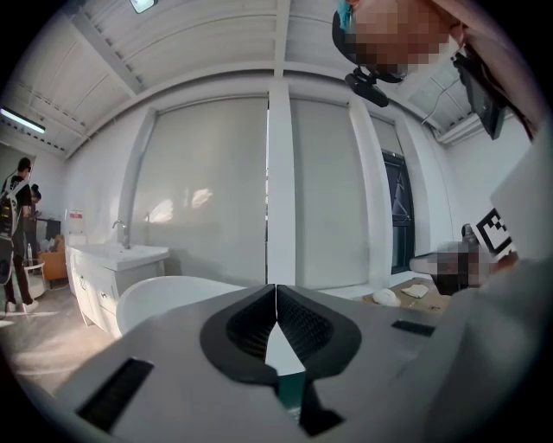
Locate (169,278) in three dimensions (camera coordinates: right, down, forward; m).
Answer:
(-0.706, 0.376, 0.686)

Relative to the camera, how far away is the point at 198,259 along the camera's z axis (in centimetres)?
103.5

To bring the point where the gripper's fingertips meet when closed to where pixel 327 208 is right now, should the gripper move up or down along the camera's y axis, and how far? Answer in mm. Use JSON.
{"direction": "up", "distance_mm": 176}

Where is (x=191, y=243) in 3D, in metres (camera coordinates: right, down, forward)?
(-0.757, 0.196, 1.040)

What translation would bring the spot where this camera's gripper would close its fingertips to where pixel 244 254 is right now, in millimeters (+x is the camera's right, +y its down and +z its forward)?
(-278, 227, 955)

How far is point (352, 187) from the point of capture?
1.170m

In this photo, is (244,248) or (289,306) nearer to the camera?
(289,306)

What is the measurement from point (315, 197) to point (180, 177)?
1.308 meters

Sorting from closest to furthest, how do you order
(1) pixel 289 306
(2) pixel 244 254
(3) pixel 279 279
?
(1) pixel 289 306 → (3) pixel 279 279 → (2) pixel 244 254

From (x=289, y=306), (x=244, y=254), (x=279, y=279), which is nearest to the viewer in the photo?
(x=289, y=306)

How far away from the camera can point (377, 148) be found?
102.3cm

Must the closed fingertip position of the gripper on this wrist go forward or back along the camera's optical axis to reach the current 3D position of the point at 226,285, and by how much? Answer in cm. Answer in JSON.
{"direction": "forward", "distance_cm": 75.6}

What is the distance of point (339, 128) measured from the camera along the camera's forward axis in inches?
47.92

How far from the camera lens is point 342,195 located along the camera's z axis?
1157 millimetres

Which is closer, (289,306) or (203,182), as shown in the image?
(289,306)

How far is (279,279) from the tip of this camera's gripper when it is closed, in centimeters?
89.3

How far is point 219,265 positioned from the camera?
1046 mm

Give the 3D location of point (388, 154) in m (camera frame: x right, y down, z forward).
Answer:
(1.447, -0.868, 1.268)

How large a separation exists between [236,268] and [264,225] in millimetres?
445

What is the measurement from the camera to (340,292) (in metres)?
0.983

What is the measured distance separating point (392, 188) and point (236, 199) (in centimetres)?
193.1

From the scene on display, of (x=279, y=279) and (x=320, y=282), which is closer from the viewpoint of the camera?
(x=279, y=279)

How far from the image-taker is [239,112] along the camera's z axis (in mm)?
1147

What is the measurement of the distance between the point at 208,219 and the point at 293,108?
1489mm

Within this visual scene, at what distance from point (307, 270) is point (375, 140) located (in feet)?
4.849

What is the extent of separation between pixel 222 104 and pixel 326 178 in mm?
1451

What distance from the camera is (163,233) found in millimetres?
1021
